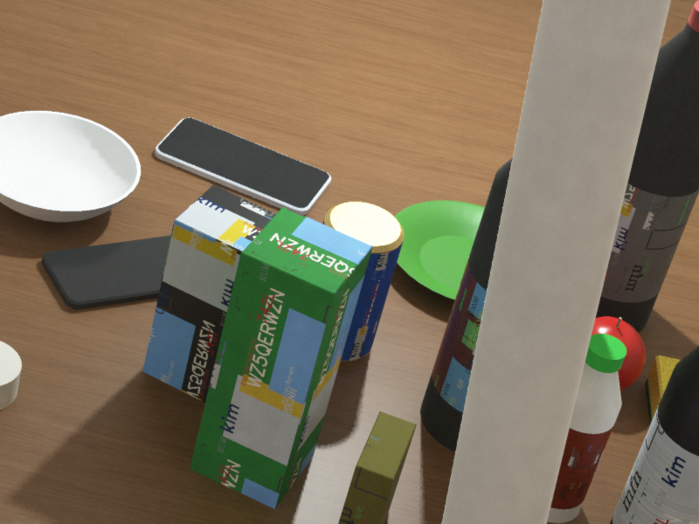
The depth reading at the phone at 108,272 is 6 feet.
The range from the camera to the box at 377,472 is 5 feet.
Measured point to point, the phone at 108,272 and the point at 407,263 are 1 foot apart.
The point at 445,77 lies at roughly 7 feet from the camera.
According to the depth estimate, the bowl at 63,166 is 6 feet from the camera.
